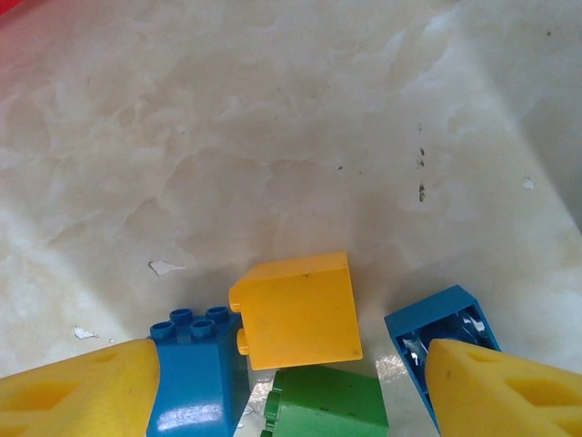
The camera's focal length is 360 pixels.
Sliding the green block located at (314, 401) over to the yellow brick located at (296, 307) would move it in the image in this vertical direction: up.
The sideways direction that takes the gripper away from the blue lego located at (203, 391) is right.
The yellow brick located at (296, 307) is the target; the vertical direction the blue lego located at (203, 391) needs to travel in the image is up.
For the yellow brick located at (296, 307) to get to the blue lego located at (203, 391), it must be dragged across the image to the left.
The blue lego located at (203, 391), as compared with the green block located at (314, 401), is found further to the left in the image.
